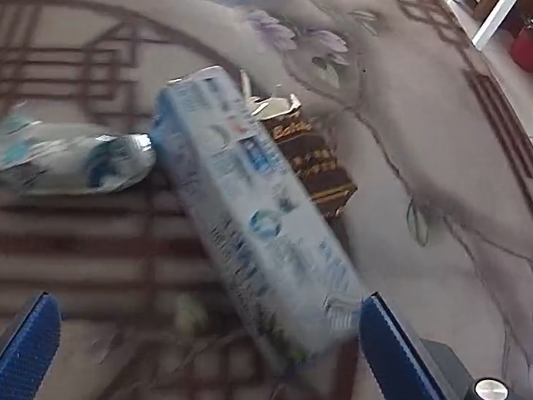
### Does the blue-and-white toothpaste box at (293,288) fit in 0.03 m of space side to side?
no

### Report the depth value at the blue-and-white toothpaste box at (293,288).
About 17.5 cm from the camera.

